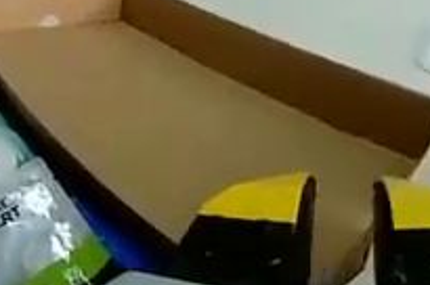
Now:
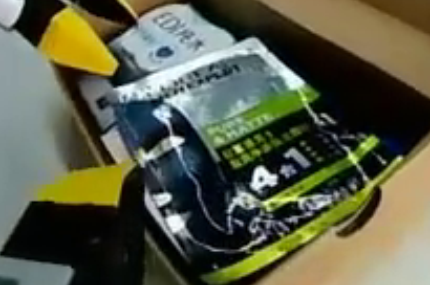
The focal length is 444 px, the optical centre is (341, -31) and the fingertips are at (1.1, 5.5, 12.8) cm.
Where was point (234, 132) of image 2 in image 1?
out of view
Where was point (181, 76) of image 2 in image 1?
out of view
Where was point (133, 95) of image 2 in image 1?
out of view
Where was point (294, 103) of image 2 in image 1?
[79, 271]
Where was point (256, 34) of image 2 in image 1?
[43, 150]
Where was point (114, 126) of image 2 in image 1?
out of view
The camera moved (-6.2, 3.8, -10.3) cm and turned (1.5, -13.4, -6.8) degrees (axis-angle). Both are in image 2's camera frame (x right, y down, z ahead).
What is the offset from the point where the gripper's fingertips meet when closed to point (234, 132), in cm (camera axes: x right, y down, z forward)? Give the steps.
Same point in image 1: out of view, so can't triangulate
Depth by eye ~ 22.7 cm
Right of the camera ~ -5.9 cm
Down from the camera ~ 8.9 cm
Offset = (right, down, depth) - fingertips = (-5.9, 8.9, 22.7) - (1.1, 5.5, 12.8) = (-7.0, 3.4, 9.9) cm
Between the fingers? no
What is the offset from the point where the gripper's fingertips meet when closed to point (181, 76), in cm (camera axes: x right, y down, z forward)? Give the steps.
Same point in image 1: out of view, so can't triangulate
Depth by eye ~ 27.0 cm
Right of the camera ~ -10.4 cm
Down from the camera ~ 7.0 cm
Offset = (right, down, depth) - fingertips = (-10.4, 7.0, 27.0) - (1.1, 5.5, 12.8) = (-11.5, 1.5, 14.2) cm
Between the fingers? no
